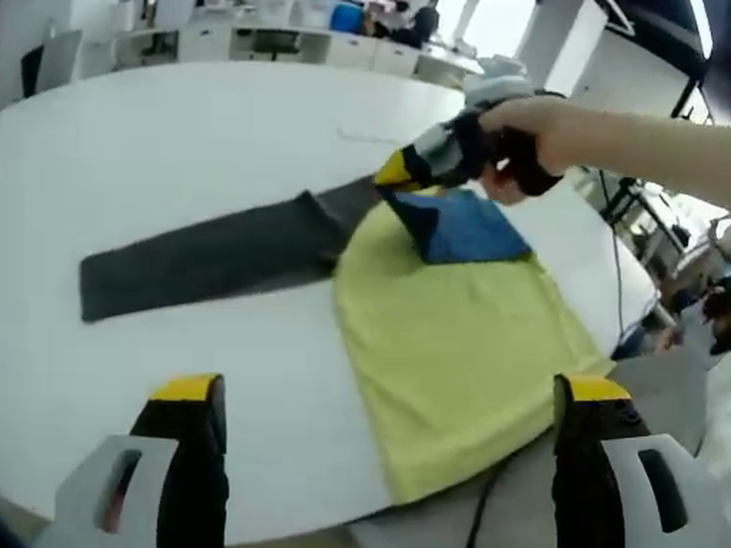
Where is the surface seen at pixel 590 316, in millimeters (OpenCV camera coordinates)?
(368, 80, 400)

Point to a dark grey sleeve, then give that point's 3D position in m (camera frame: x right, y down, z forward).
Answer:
(202,265), at (-0.176, -0.006, 0.295)

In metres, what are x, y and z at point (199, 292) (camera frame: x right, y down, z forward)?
(-0.168, 0.022, 0.275)

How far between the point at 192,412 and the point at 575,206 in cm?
90.5

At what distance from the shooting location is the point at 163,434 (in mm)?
63

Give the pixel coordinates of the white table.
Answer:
[130, 142]

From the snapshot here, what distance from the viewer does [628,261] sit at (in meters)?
0.587

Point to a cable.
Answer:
[471, 544]

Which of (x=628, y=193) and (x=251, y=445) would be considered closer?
(x=251, y=445)

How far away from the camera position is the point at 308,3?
1.606m

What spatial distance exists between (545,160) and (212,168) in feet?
1.426

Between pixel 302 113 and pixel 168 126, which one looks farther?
pixel 302 113

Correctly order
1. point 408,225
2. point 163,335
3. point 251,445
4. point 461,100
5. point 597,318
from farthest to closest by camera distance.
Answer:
1. point 461,100
2. point 597,318
3. point 408,225
4. point 163,335
5. point 251,445

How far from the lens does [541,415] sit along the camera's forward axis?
0.272 metres

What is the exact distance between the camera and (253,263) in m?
0.315

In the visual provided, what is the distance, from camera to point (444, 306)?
0.344 meters

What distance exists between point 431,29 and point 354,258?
16.550 ft

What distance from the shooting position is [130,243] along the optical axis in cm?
28.1

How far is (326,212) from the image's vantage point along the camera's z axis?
1.274 feet

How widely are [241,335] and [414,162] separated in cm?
23.3
